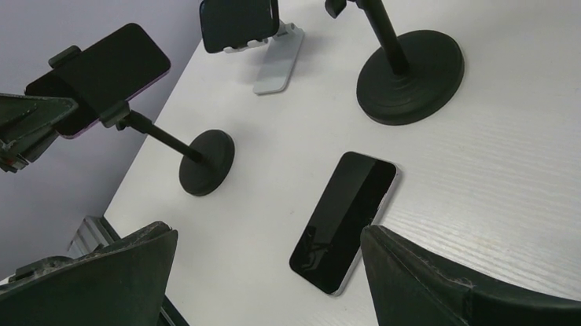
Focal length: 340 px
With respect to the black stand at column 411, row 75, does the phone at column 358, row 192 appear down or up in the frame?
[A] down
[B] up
[A]
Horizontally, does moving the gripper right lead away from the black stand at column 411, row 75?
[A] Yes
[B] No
[B]
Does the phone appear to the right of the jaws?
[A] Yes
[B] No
[A]
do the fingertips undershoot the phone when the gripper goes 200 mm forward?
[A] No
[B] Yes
[A]
